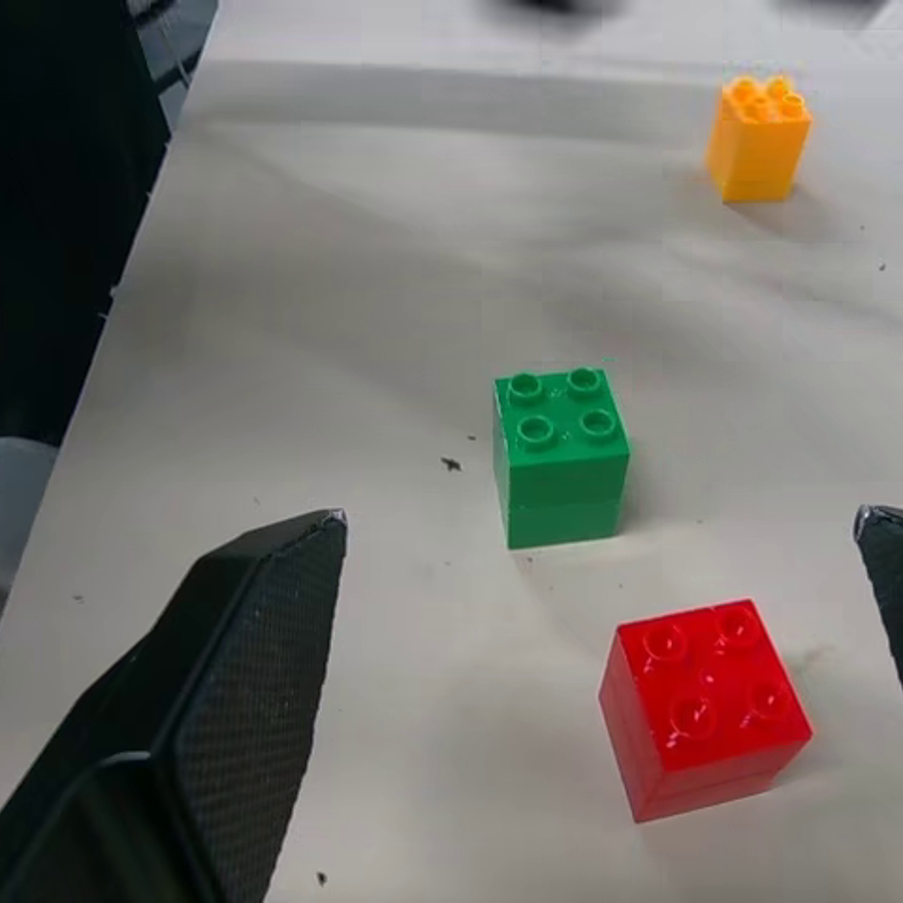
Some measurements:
Cropping steadily from the right border, which object starts losing pixels first: the green cube at pixel (x=563, y=459) or the red cube at pixel (x=704, y=706)?
Answer: The red cube
Someone behind the camera is looking at the green cube at pixel (x=563, y=459). Which way should they turn their head to see the yellow-orange cube at pixel (x=760, y=134), left or right?
Answer: Right
Would cropping away the left half of this picture keep the red cube at pixel (x=704, y=706) in view?
Answer: Yes
Which vertical edge of the picture, right or left, is furthest from the yellow-orange cube at pixel (x=760, y=134)?
Answer: Left
Lowering the maximum range of a depth filter until one of the green cube at pixel (x=563, y=459) or the yellow-orange cube at pixel (x=760, y=134) is dropped, which goes first?
Answer: The yellow-orange cube
In a depth map coloured red for near and blue for far, would the yellow-orange cube at pixel (x=760, y=134) be bluer than the red cube at pixel (x=704, y=706)?
Answer: Yes
